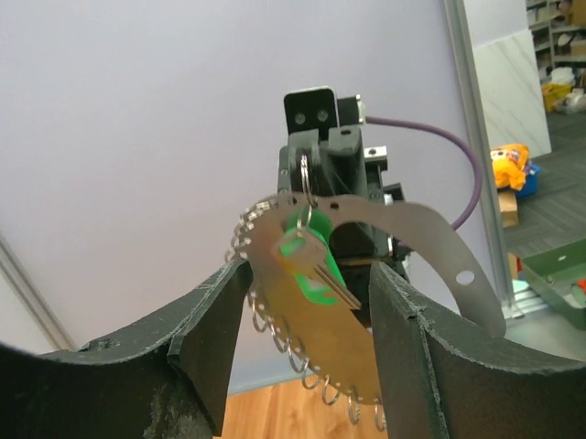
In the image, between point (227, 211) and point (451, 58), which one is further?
point (227, 211)

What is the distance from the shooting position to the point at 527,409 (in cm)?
4.8

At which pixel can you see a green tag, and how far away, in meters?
(323, 283), 0.163 meters

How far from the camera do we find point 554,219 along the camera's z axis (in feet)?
8.458

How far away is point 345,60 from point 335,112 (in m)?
0.459

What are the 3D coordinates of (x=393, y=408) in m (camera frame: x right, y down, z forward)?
(0.027, 0.051, 0.105)

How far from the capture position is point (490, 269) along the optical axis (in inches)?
33.13

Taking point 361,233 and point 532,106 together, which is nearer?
point 361,233

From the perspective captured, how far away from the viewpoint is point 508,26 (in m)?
3.496

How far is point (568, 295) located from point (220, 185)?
772 millimetres

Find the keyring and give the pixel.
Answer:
(426, 233)

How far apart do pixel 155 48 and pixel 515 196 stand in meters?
2.906

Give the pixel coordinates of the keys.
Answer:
[316, 261]

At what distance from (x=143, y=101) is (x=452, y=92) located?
1.896 ft

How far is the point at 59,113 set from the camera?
2.525 ft

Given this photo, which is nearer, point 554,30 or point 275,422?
point 275,422

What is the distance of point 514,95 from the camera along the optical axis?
3559 millimetres

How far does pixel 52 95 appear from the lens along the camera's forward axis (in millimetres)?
758

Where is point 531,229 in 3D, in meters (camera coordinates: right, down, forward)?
(1.605, 0.065, 2.582)

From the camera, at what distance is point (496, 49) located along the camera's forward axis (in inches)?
135.50
